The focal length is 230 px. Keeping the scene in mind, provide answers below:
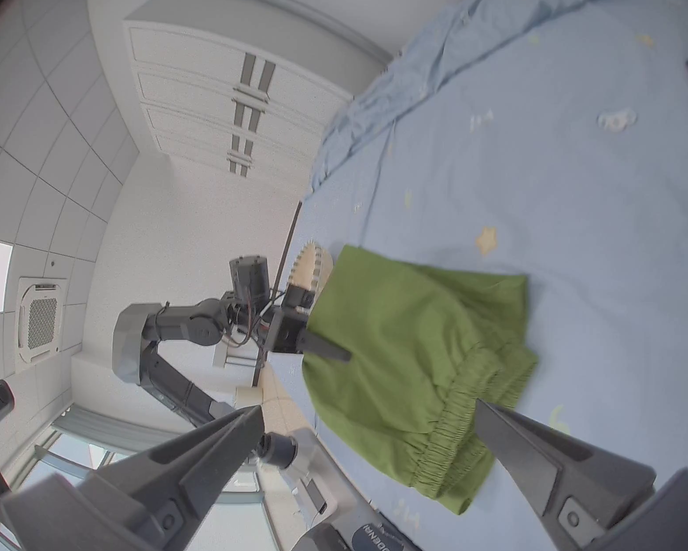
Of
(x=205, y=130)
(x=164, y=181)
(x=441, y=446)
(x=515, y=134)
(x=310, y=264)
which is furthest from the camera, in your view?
(x=164, y=181)

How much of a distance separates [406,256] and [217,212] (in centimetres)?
369.4

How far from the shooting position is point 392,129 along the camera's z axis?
0.61 meters

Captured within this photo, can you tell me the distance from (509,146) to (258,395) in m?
3.88

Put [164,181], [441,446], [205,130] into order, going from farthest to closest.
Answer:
1. [164,181]
2. [205,130]
3. [441,446]

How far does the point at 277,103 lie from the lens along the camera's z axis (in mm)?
1264

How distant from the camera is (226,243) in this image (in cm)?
337.8

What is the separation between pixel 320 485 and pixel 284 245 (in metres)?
3.62

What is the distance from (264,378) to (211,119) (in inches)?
134.92

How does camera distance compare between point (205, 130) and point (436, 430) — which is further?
point (205, 130)

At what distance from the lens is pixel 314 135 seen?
4.997 feet

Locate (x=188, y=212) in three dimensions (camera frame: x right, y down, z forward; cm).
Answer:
(-239.2, -98.8, 311.6)

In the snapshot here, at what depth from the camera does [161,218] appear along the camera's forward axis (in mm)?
2951

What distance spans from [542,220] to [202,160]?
275.6 centimetres

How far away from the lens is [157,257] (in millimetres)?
2929

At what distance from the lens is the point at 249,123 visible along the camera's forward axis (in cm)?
147.8

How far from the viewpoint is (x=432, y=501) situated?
19.1cm

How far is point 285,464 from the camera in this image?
0.43 meters

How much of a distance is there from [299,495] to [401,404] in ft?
1.36

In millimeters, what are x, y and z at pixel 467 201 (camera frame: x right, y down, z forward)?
(183, -114, 308)

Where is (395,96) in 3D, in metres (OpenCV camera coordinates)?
(0.144, -0.539, 0.580)

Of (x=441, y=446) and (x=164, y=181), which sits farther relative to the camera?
(x=164, y=181)
